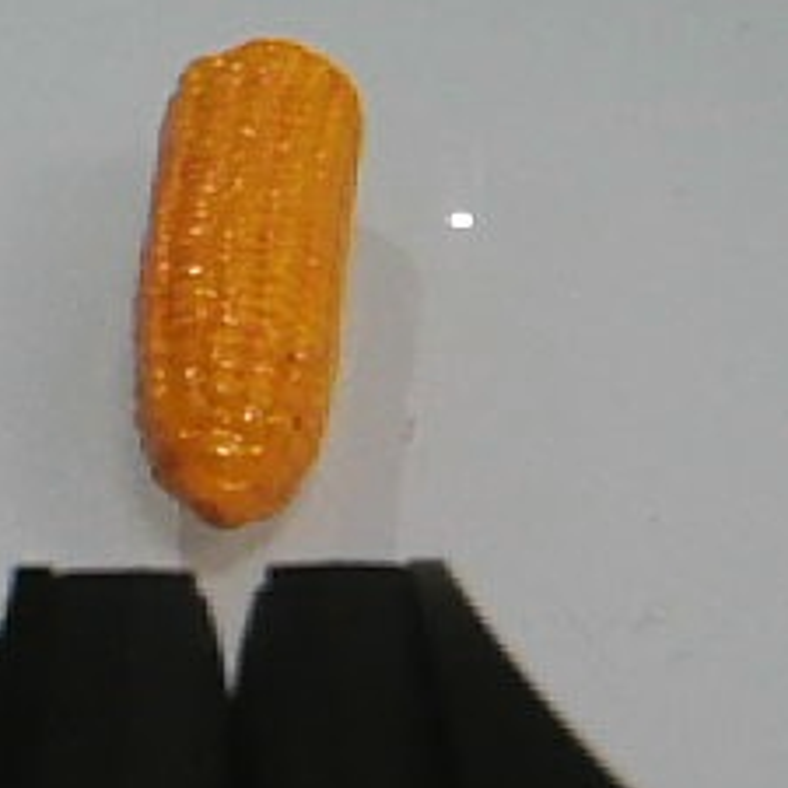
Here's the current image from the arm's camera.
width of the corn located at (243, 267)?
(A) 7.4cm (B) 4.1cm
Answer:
B
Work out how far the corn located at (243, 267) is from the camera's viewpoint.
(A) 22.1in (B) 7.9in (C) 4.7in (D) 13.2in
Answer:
D
